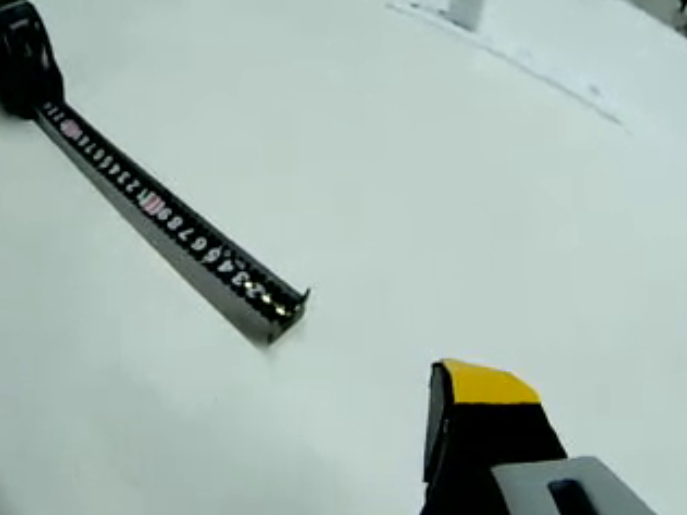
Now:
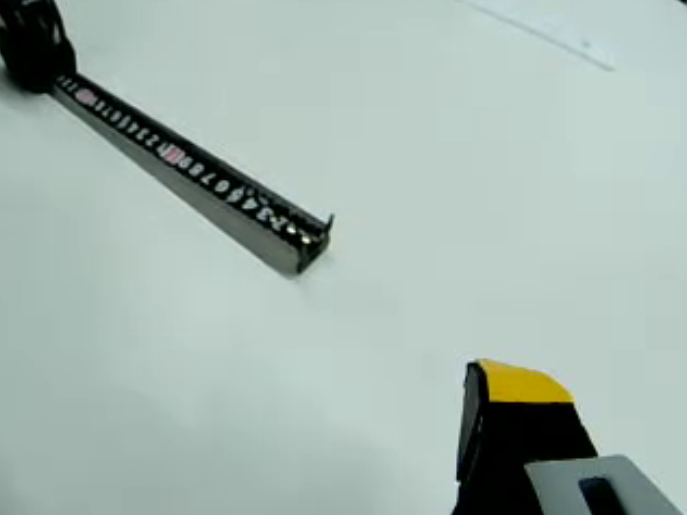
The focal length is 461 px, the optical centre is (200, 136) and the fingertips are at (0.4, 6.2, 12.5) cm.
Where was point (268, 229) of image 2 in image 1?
[242, 296]
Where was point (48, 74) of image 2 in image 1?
[35, 101]
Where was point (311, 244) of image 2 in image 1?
[285, 316]
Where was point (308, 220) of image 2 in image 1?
[284, 290]
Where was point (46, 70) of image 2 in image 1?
[33, 97]
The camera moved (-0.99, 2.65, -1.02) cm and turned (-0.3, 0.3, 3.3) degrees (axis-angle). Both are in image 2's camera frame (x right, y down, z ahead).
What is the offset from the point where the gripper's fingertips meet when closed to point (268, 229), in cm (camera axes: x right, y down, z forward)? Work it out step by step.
Match in image 1: (242, 296)
Lens distortion: too large to triangulate
Depth by eye ≈ 21.3 cm
Right of the camera = (x − centre x) × depth / focal length = (268 − 200) × 21.3 / 461 = 3.1 cm
Down from the camera = (y − centre y) × depth / focal length = (229 − 136) × 21.3 / 461 = 4.3 cm
From the fingertips = (right, down, depth) − fingertips = (3.1, 4.3, 21.3) − (0.4, 6.2, 12.5) = (2.7, -1.9, 8.8) cm
Is that point where the fingertips would close? no
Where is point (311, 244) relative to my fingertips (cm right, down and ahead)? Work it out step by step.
Match in image 1: (285, 316)
Lens distortion: too large to triangulate
Depth by eye ≈ 20.2 cm
Right of the camera ≈ 5.1 cm
Down from the camera ≈ 4.9 cm
From the fingertips = (right, down, depth) − fingertips = (5.1, 4.9, 20.2) − (0.4, 6.2, 12.5) = (4.7, -1.3, 7.7) cm
Is that point where the fingertips would close? no
